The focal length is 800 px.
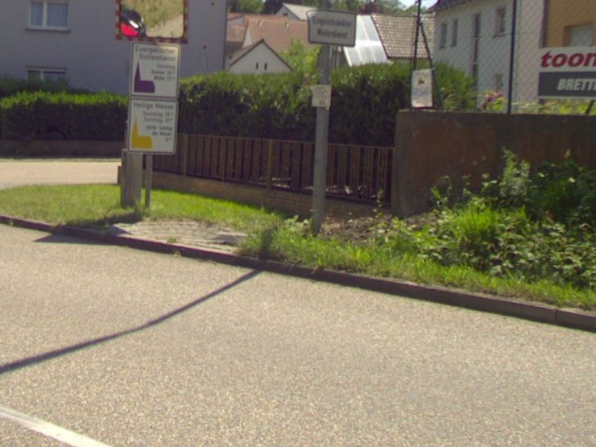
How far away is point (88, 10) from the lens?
104 ft

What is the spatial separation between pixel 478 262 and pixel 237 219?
14.4 ft

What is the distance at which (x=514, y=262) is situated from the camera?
25.4 feet

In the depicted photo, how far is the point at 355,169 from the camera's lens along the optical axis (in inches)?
425

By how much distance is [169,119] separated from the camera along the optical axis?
1092 cm

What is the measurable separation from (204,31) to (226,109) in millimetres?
8757

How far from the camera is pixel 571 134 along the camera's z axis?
821 cm

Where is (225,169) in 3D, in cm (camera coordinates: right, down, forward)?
(-122, -87, 1370)

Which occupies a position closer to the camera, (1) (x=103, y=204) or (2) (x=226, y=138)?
(1) (x=103, y=204)

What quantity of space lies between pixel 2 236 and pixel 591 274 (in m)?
6.72

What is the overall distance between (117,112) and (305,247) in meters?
21.2

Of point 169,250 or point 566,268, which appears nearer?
point 566,268

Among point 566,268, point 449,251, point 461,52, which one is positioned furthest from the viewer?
point 461,52

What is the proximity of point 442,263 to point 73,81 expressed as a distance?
26.9 meters

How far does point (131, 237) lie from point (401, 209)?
10.6 ft

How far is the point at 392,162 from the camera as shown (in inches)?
422

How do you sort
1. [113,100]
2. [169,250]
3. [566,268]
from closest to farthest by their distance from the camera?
1. [566,268]
2. [169,250]
3. [113,100]

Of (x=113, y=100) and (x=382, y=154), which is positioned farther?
(x=113, y=100)

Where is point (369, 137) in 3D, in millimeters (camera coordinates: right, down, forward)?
(915, -1121, 11022)

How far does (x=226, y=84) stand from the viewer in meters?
13.9

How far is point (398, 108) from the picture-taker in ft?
34.9

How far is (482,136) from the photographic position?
903 cm

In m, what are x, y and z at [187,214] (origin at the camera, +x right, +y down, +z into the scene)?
(-1.50, -0.10, 10.84)
